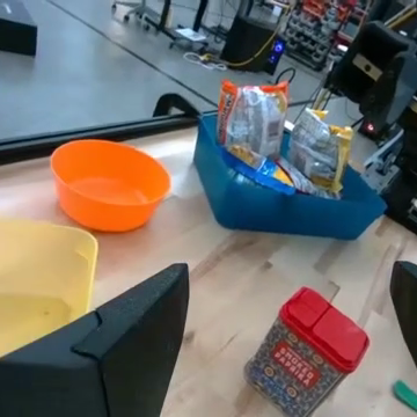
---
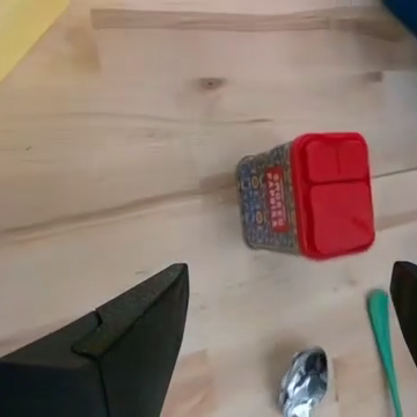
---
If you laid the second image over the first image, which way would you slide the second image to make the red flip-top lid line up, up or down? Down
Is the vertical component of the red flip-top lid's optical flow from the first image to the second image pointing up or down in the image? Up
